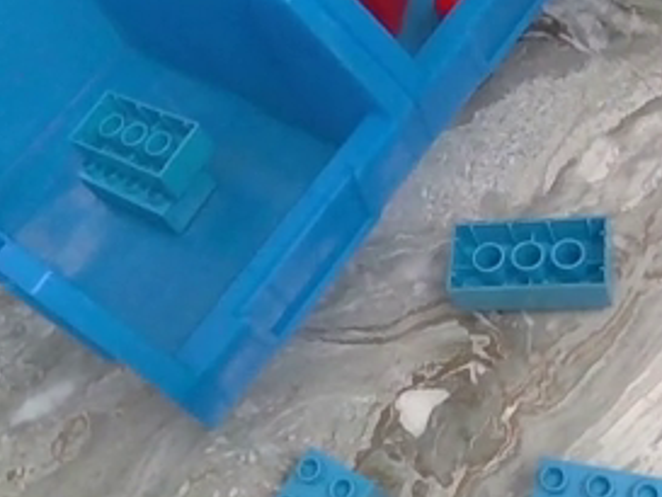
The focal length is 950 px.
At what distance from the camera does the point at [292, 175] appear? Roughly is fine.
I'd say 464 mm.
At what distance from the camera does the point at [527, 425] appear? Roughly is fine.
I'd say 364 mm.
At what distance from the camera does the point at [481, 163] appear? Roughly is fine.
I'd say 431 mm.
